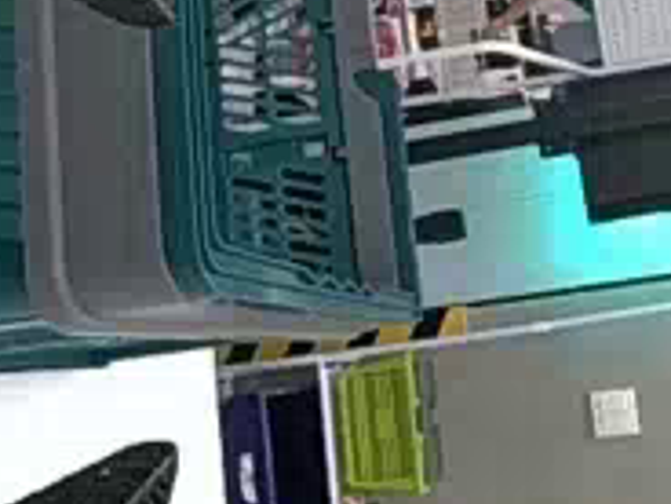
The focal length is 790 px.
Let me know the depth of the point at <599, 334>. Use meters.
2.14 m
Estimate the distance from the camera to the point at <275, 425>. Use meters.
2.13 m
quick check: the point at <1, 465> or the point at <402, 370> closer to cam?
the point at <1, 465>
